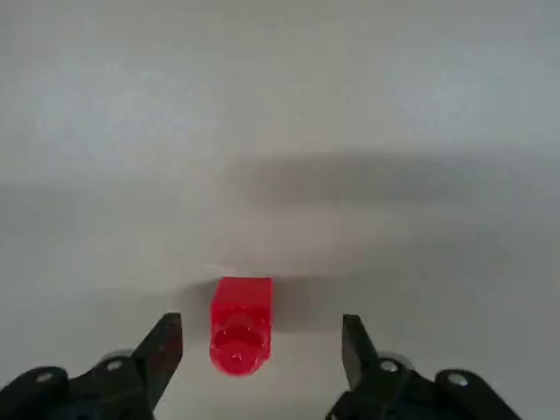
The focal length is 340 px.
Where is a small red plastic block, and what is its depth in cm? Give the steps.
Pixel: (241, 304)
Opposite edges: (212, 326), (271, 326)
Size in pixels = 271 - 212 = 59 px
Real size ≈ 2.9 cm
Distance = focal length · real size / size in pixels = 340 · 2.9 / 59 = 16.7 cm
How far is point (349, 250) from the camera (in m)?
0.20
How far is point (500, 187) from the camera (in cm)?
19.6
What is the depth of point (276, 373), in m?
0.21
